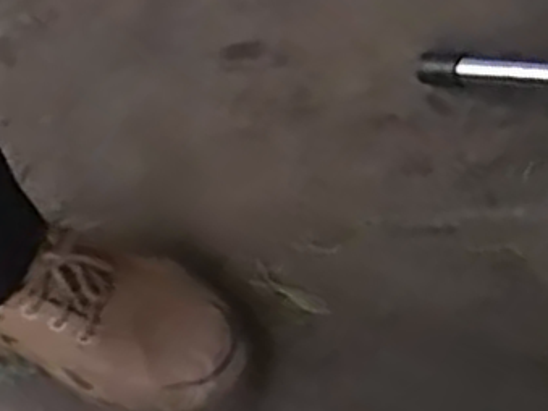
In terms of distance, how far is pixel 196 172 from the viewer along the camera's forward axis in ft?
2.652

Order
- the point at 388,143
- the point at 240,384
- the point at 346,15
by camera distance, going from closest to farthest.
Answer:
the point at 240,384 < the point at 388,143 < the point at 346,15

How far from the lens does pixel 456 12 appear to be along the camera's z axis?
846 mm

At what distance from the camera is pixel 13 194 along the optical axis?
2.154 feet

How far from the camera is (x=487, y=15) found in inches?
32.97

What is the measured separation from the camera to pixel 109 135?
0.846 m

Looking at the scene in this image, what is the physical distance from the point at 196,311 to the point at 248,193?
13.4cm

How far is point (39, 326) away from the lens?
2.185 ft

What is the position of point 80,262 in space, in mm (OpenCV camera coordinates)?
(-113, 33, 669)

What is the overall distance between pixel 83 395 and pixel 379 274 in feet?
0.657

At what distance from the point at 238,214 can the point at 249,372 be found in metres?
0.146

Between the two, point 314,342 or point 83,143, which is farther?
point 83,143

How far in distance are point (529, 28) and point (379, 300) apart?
0.246 meters

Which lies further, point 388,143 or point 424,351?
point 388,143

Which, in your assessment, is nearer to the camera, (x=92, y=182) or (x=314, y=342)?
(x=314, y=342)

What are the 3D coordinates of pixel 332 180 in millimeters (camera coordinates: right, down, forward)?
(40, -17, 780)

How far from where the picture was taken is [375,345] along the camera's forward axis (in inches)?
27.54

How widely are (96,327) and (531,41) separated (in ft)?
1.221

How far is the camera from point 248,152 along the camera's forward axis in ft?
2.642

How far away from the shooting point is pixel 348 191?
0.772m

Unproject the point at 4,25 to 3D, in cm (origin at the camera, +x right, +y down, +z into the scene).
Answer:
(-21.4, -14.3, 90.3)

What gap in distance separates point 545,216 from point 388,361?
146 mm

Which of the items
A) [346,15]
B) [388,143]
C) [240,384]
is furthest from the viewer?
[346,15]
